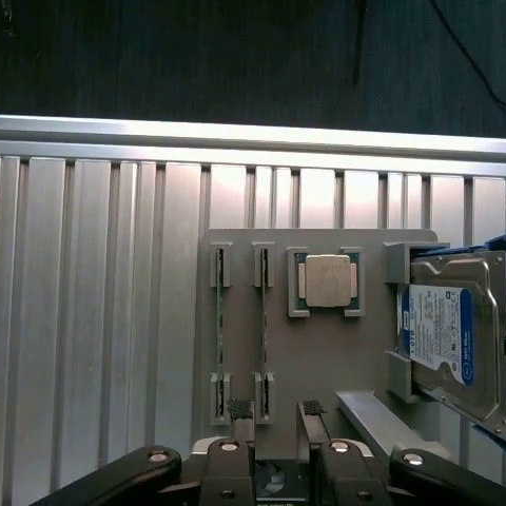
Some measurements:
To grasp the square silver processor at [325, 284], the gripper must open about 44 millimeters.
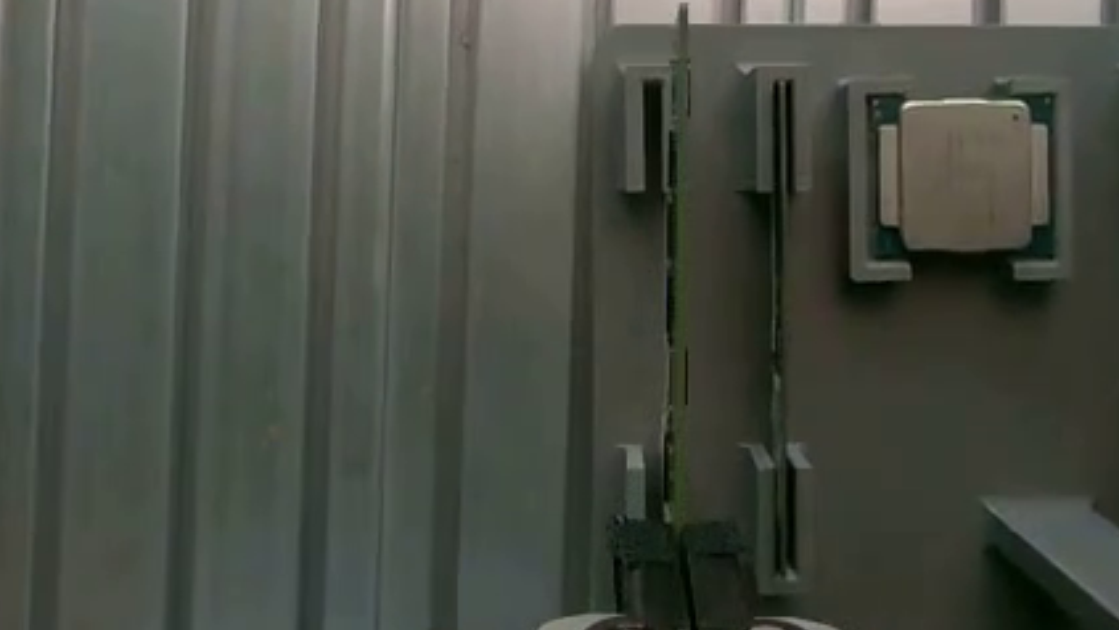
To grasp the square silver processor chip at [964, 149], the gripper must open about 39 millimeters.
